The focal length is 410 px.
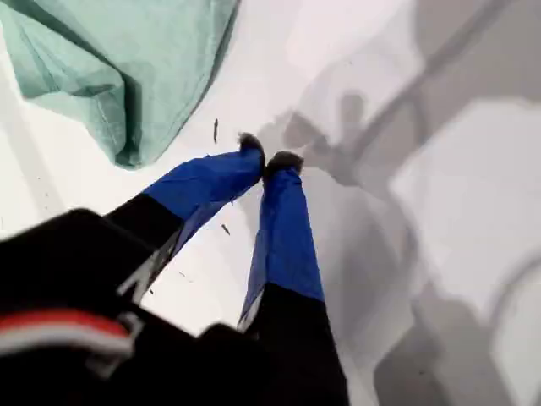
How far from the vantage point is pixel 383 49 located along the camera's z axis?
15.2 cm

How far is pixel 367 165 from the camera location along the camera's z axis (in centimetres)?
16.7

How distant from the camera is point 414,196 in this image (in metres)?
0.159

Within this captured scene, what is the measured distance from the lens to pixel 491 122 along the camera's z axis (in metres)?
0.139

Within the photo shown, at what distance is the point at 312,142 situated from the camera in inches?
7.03

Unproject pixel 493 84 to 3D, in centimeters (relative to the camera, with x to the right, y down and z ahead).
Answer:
(7.3, -3.9, 13.5)

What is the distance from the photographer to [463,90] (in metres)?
0.141

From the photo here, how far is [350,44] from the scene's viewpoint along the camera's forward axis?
159mm

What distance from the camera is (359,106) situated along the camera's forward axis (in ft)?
0.534

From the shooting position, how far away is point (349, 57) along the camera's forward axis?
0.160 metres

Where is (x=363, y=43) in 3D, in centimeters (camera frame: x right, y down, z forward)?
(3.6, -6.0, 15.6)
